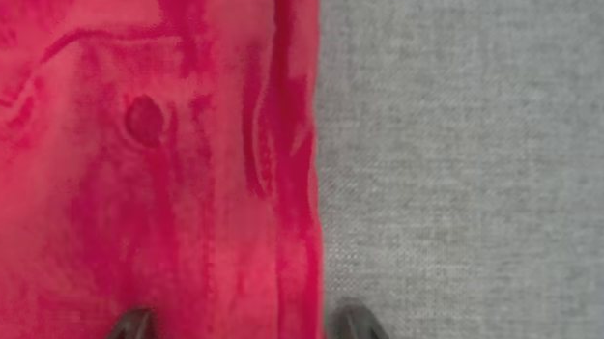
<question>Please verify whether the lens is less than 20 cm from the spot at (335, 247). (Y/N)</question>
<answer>Y</answer>
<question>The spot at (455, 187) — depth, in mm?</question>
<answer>106 mm</answer>
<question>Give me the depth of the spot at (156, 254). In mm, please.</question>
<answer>89 mm</answer>
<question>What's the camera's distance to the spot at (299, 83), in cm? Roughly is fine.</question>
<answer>10 cm</answer>
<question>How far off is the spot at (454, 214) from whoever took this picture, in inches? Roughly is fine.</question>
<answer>4 in</answer>
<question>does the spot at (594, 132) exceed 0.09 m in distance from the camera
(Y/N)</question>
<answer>Y</answer>
